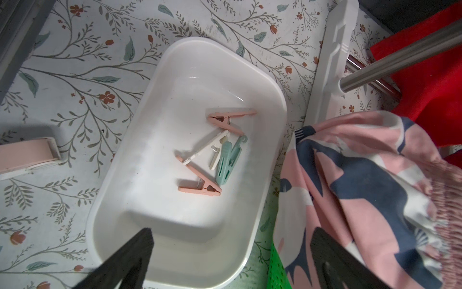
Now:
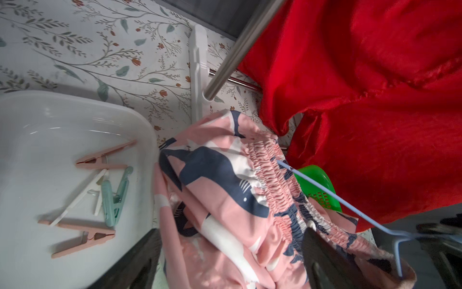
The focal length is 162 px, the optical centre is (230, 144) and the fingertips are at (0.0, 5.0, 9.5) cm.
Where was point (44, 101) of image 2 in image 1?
[210, 51]
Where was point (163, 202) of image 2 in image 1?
[309, 200]
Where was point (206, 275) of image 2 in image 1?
out of view
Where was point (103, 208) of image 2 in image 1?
[218, 166]
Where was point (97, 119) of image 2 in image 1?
[237, 80]
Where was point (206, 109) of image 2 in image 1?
[334, 102]
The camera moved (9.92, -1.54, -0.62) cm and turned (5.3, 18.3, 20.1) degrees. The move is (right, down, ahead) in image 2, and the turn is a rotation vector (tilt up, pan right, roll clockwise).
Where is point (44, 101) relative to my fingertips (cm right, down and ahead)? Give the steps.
Same point in image 1: (210, 51)
Lens distortion: small
Without the rotation = (210, 51) rotated by (-5.3, -18.3, -20.1) degrees = (124, 82)
Parallax in x = 124 - 44 = 80 px
Pixels from centre = 124 - 230 = -106 px
Depth = (focal length * move right - pixels from centre * move ahead) / parallax = (162 * 9.92 - (-106) * (-0.62)) / 80 = (1607.04 - 65.72) / 80 = 1541.32 / 80 = 19.3 cm
Right of the camera ≈ -22.3 cm
Down from the camera ≈ -4.7 cm
From the fingertips = (right, down, depth) - fingertips = (-22.3, -4.7, 19.3) - (0.0, 5.0, 9.5) = (-22.3, -9.7, 9.8) cm
Would closing now pinch that exact spot? no
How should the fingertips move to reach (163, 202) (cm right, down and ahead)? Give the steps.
Same point in image 1: (309, 200)
Lens distortion: small
Without the rotation = (309, 200) rotated by (-5.3, -18.3, -20.1) degrees = (269, 190)
Parallax in x = 269 - 163 = 106 px
Pixels from centre = 269 - 230 = 39 px
Depth = (focal length * move right - pixels from centre * move ahead) / parallax = (162 * 9.92 - 39 * (-0.62)) / 106 = (1607.04 - (-24.18)) / 106 = 1631.22 / 106 = 15.4 cm
Right of the camera ≈ -6.4 cm
Down from the camera ≈ 5.2 cm
From the fingertips = (right, down, depth) - fingertips = (-6.4, 5.2, 15.4) - (0.0, 5.0, 9.5) = (-6.4, 0.2, 5.9) cm
Would closing now pinch that exact spot? no
